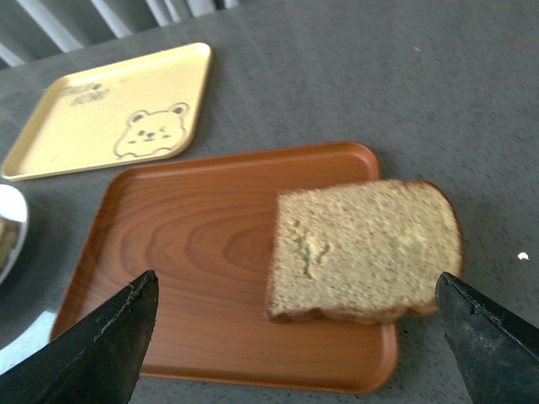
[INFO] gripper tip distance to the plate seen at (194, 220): 25.9 centimeters
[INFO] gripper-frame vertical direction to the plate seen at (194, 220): down
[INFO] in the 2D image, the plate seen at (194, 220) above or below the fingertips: above
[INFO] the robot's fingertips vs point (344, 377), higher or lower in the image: higher
